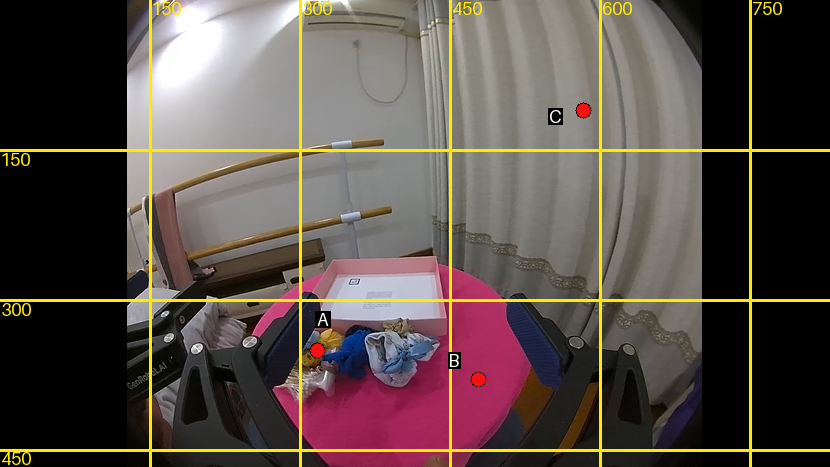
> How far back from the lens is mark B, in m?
0.282 m, roughly.
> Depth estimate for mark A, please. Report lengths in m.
It's 0.314 m away.
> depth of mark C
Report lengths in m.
Depth: 0.617 m.
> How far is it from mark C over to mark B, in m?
It comes to 1.021 m.
